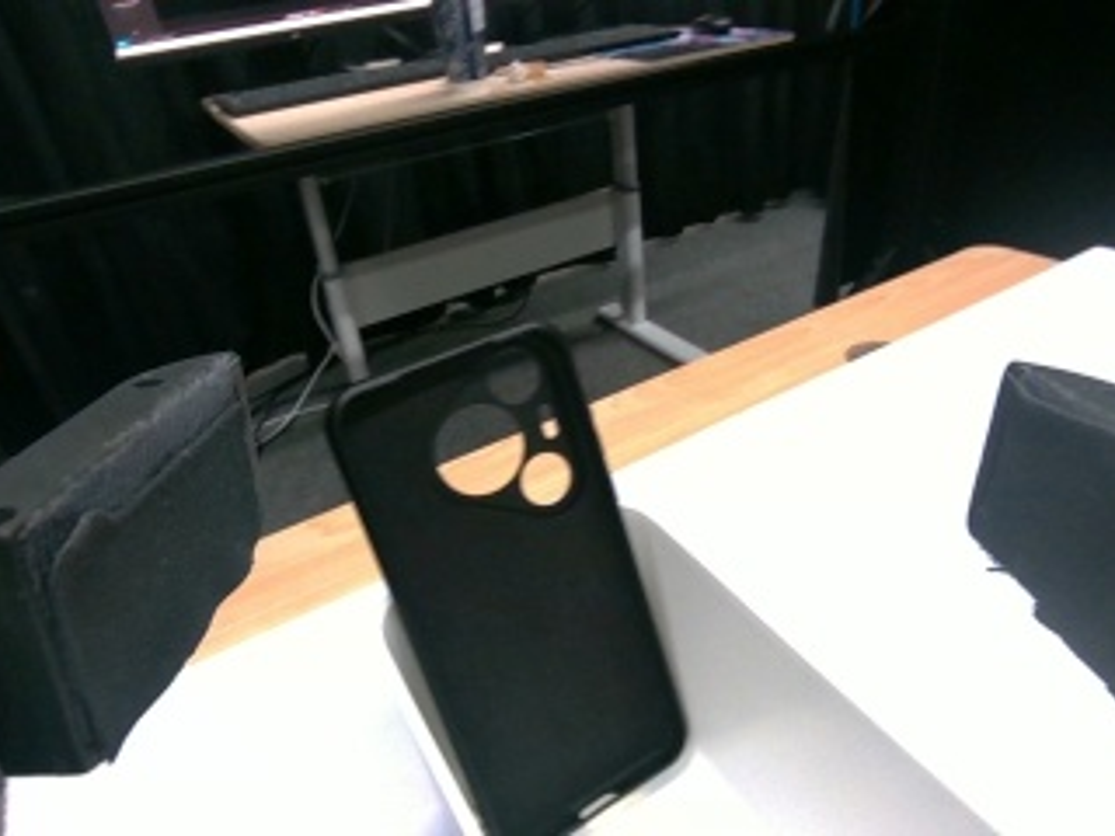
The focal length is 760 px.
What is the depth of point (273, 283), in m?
1.986
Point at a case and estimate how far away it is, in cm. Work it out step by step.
Position in the image: (510, 576)
Endpoints: (396, 626), (629, 554)
Size in pixels = √((629 − 396)² + (626 − 554)²) = 244 px
Physical size ≈ 7.9 cm
Distance = focal length × physical size / size in pixels = 760 × 7.9 / 244 = 24.6 cm
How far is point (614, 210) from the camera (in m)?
1.893
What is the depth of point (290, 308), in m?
2.037
